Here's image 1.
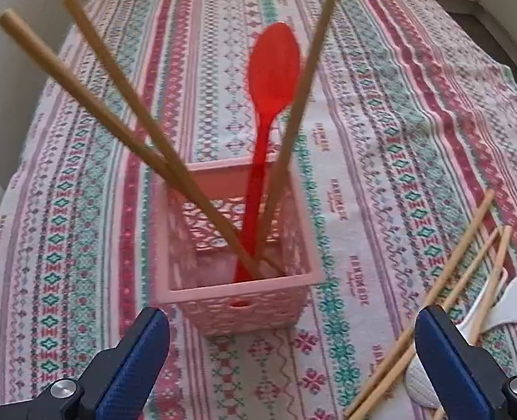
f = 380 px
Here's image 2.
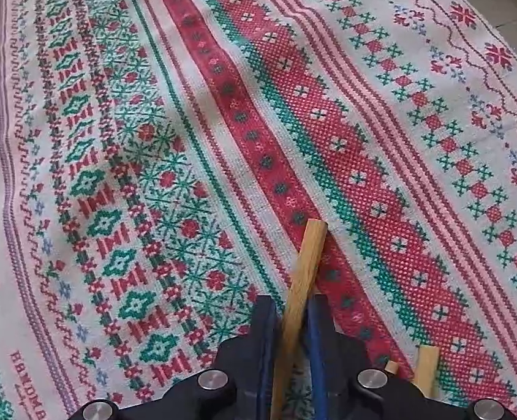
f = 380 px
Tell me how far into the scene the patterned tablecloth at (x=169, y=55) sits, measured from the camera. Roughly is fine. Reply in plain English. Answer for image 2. The camera is 17 centimeters from the patterned tablecloth at (x=169, y=55).
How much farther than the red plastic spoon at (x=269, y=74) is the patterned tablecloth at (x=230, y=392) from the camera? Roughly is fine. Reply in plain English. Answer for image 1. About 6 centimeters further away.
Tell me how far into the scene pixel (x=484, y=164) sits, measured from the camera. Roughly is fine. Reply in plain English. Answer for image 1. It's roughly 33 centimeters from the lens.
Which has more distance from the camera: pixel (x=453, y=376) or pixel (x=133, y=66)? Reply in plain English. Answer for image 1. Looks like pixel (x=133, y=66).
